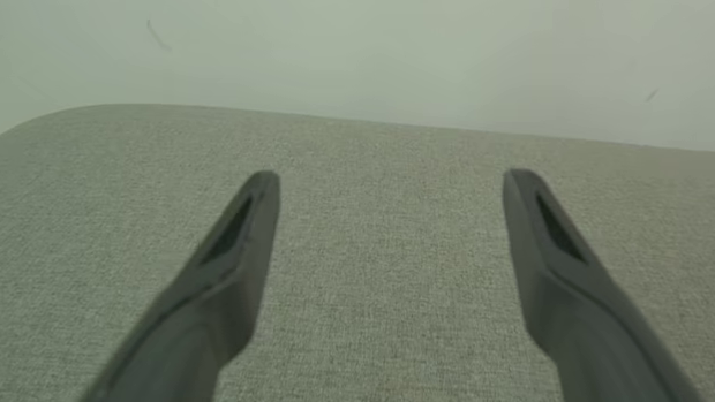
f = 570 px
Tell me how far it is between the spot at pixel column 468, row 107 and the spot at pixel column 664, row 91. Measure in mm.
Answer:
214
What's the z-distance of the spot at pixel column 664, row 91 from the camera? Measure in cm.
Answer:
58.9
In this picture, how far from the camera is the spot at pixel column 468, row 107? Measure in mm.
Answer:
615
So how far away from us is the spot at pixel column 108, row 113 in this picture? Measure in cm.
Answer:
47.9
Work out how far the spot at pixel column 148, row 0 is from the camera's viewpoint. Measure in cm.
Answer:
58.5
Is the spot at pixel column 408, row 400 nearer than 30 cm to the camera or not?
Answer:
Yes
